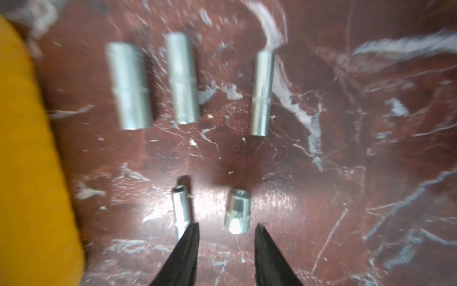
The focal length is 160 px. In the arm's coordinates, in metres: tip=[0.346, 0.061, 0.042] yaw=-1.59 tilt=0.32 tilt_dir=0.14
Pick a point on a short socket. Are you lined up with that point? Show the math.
Short socket: at (237, 219)
Going straight down, the gripper lands at: (227, 207)
Gap right in the picture: about 0.007 m
Gap up in the picture: about -0.007 m
Picture right, in the arm's axes = (cos(yaw), sin(yaw)) = (cos(-1.59), sin(-1.59)) = (-0.019, -1.000)
Picture up, in the arm's axes = (-sin(yaw), cos(yaw)) = (1.000, -0.019)
Move = gap right * picture right + gap up * picture up = 0.007 * (-0.019, -1.000) + (-0.007) * (1.000, -0.019) = (-0.007, -0.007) m
Target = tip + move = (0.346, 0.061) + (-0.007, -0.007) = (0.339, 0.054) m
Length of the move = sqrt((-0.007)^2 + (-0.007)^2) = 0.010 m
Lined up (within 0.02 m)? 0.010 < 0.02, so yes
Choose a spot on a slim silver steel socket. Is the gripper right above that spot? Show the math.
Slim silver steel socket: at (124, 57)
Going straight down, the gripper lands at: (227, 207)
Gap right in the picture: about -0.060 m
Gap up in the picture: about 0.095 m
Picture right, in the arm's axes = (cos(yaw), sin(yaw)) = (cos(-1.59), sin(-1.59)) = (-0.019, -1.000)
Picture up, in the arm's axes = (-sin(yaw), cos(yaw)) = (1.000, -0.019)
Move = gap right * picture right + gap up * picture up = -0.060 * (-0.019, -1.000) + 0.095 * (1.000, -0.019) = (0.096, 0.058) m
Target = tip + move = (0.346, 0.061) + (0.096, 0.058) = (0.442, 0.119) m
Length of the move = sqrt(0.096^2 + 0.058^2) = 0.112 m
Lined up (within 0.02 m)? 0.112 >= 0.02, so no
